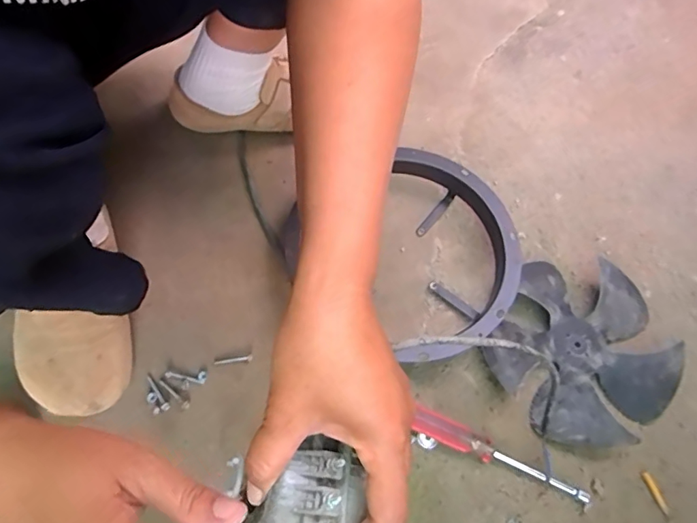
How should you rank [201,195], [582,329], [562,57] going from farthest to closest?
[562,57]
[201,195]
[582,329]

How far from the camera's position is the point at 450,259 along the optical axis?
0.56m

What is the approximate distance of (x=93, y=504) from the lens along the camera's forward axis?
0.758 ft

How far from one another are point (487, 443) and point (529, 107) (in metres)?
0.43

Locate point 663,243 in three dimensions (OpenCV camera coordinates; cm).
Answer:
(36.1, -2.1, 56.9)

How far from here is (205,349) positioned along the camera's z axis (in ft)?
1.62

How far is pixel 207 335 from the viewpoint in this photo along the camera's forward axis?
1.642 feet

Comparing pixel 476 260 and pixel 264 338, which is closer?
pixel 264 338

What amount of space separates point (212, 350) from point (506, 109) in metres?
0.47

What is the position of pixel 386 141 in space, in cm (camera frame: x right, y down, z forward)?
(2.1, -6.6, 27.1)

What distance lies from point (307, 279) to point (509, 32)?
24.22 inches

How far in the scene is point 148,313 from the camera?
49.9cm

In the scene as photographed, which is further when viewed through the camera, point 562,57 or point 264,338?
point 562,57

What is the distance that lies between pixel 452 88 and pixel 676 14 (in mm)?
360

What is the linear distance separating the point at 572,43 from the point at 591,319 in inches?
16.05

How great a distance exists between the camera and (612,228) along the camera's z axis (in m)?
0.58

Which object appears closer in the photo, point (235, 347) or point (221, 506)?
point (221, 506)

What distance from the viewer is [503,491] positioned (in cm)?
46.1

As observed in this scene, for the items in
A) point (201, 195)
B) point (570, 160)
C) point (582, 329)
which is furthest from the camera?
point (570, 160)

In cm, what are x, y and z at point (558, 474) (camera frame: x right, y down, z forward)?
(19.8, 20.1, 46.7)

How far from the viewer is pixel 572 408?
47.3 centimetres

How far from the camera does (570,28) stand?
700mm

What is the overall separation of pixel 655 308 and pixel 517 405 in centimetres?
19.4
